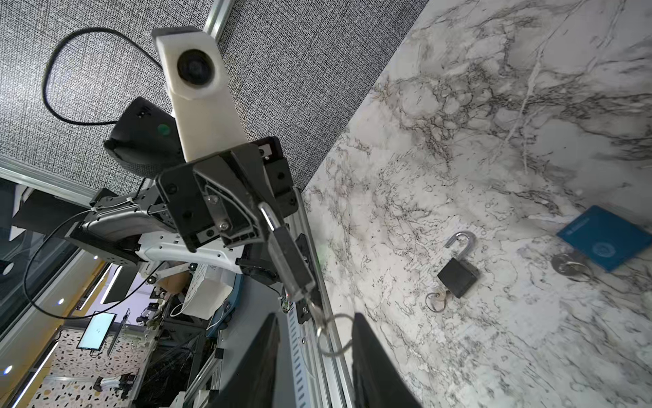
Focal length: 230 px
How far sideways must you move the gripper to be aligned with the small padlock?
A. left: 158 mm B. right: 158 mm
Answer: B
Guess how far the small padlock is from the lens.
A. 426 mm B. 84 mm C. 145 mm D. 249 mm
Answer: D
